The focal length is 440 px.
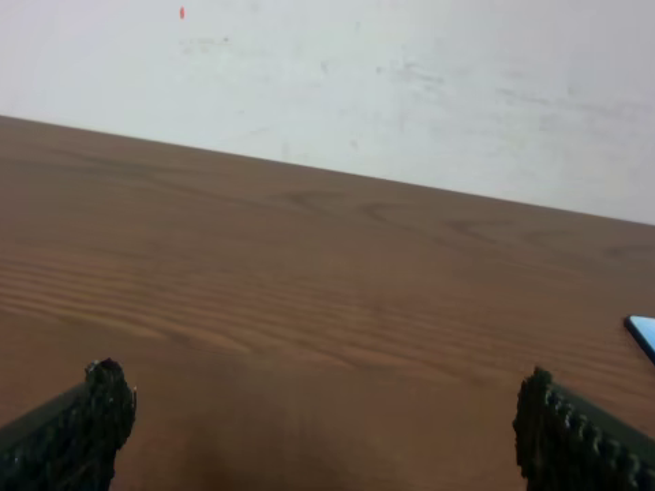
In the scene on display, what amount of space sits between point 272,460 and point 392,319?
0.160 metres

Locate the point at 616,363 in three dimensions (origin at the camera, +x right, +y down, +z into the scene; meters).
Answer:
(0.244, 0.100, 0.373)

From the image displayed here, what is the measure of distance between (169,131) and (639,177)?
650mm

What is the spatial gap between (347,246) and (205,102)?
0.922 feet

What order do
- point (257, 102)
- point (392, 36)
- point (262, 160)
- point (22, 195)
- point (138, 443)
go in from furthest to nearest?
point (262, 160) > point (257, 102) > point (392, 36) > point (22, 195) > point (138, 443)

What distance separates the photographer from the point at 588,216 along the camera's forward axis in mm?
636

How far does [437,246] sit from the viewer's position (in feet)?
1.607

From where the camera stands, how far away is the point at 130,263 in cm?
37.4

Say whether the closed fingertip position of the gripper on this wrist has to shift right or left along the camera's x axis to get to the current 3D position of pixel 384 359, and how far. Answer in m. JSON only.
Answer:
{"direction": "right", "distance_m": 0.044}

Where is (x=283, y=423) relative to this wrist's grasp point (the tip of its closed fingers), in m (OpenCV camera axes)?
(-0.026, 0.076, 0.177)

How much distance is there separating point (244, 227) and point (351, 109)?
8.90 inches

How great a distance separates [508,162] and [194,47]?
0.435 metres

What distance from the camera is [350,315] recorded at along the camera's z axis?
0.368 metres

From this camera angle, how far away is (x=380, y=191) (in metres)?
0.585

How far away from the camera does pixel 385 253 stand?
45.8cm

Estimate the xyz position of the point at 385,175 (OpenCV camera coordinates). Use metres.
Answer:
(0.081, -0.098, 0.621)

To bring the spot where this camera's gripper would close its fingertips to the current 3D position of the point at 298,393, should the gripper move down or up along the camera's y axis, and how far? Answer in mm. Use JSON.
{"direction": "down", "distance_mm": 64}

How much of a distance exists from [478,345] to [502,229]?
0.768ft

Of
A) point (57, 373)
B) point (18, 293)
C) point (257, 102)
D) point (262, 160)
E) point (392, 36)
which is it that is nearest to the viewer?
point (57, 373)

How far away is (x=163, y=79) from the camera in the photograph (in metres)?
0.558

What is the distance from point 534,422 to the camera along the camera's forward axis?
90 millimetres

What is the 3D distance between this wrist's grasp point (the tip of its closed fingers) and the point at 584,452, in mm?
49

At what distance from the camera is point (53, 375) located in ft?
0.892

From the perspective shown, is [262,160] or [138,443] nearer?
[138,443]

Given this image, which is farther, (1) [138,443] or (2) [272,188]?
(2) [272,188]

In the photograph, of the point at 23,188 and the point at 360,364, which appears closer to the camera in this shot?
the point at 360,364

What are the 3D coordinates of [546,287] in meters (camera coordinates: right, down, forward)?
(0.226, 0.043, 0.457)
